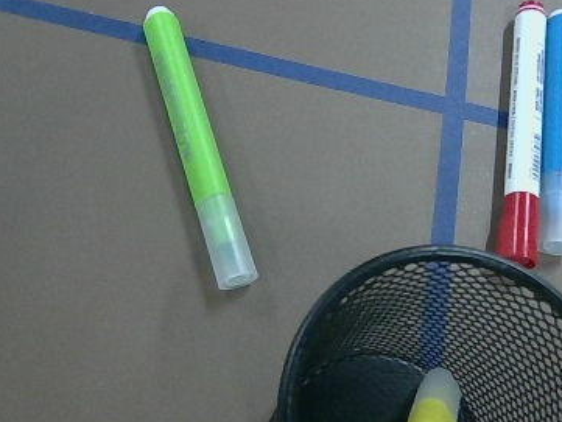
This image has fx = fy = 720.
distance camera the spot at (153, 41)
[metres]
0.317 m

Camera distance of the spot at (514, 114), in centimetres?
32.4 cm

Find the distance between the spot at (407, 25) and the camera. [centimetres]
35.3 cm

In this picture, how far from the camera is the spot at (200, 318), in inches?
11.0 in

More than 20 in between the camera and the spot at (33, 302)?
nope

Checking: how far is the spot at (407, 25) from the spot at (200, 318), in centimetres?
17.8 cm

